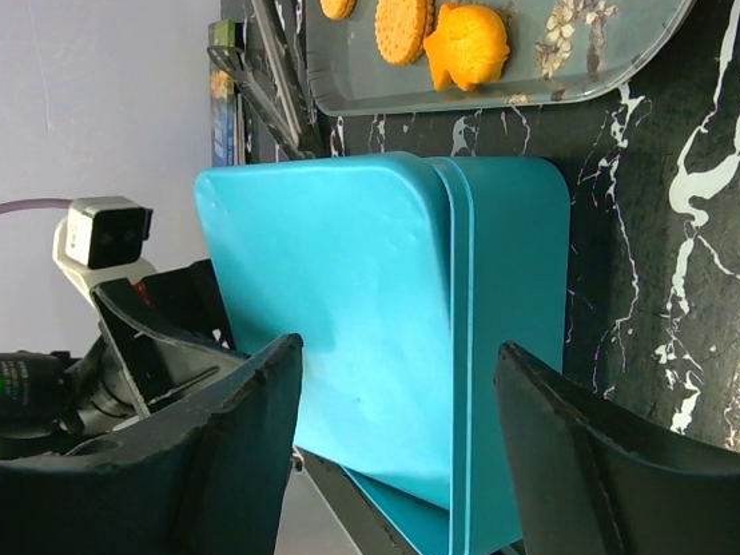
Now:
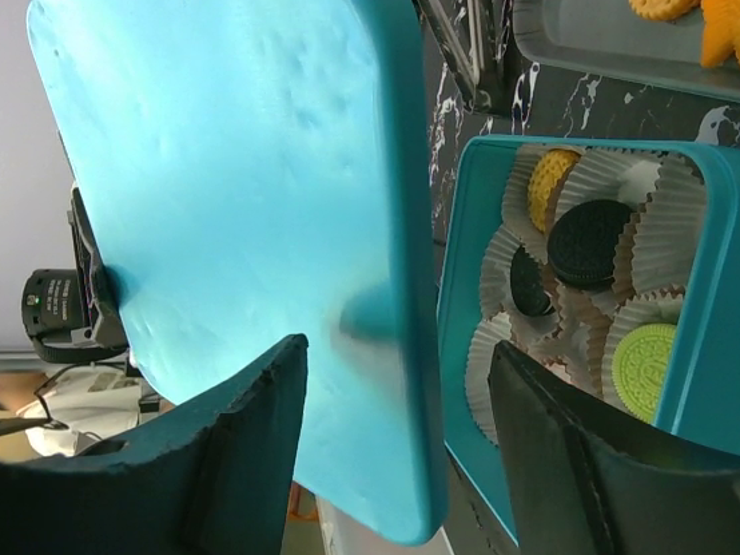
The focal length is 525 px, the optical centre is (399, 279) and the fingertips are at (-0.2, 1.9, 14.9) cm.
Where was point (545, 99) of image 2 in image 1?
[353, 146]
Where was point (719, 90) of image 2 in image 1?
[454, 103]
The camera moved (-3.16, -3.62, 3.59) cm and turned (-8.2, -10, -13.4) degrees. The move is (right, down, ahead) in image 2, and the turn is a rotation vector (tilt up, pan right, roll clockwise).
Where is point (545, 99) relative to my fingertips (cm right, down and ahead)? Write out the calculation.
In image 1: (353, 146)
Lens distortion: small
Without the rotation = (353, 146) rotated by (8.2, 10, 13.4) degrees = (487, 65)
Disparity in x = 487 - 545 = -58 px
Pixels from centre = 487 - 399 = 88 px
Depth = (focal length · move right - pixels from centre · move ahead) / disparity = (525 · (-3.16) - 88 · 3.59) / (-58) = (-1659 - 315.92) / (-58) = -1974.92 / (-58) = 34.1 cm
Right of the camera ≈ 9.6 cm
Down from the camera ≈ -11.8 cm
From the fingertips = (right, down, depth) - fingertips = (9.6, -11.8, 34.1) - (-0.2, 1.9, 14.9) = (9.8, -13.7, 19.2) cm
Would closing now pinch that exact spot? no
